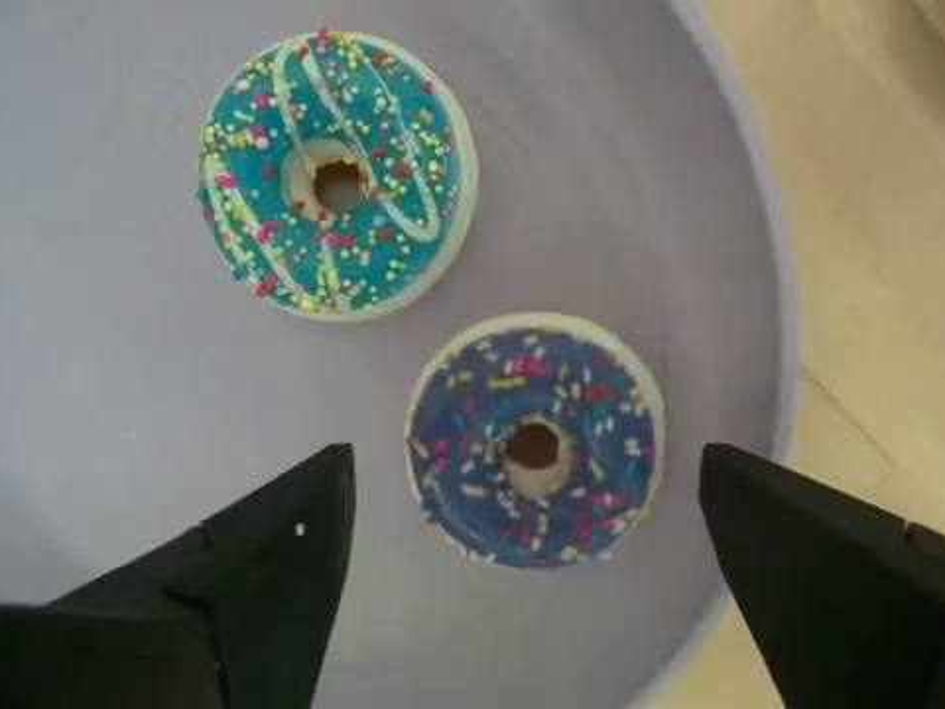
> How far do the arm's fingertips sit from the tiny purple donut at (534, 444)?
0.5 cm.
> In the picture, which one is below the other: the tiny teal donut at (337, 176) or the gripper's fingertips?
The gripper's fingertips.
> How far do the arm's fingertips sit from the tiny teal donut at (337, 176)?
6.0 cm.
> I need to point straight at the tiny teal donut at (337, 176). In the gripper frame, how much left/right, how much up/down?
Left: 3.3 cm / up: 4.7 cm.
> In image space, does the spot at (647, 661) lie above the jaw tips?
No.
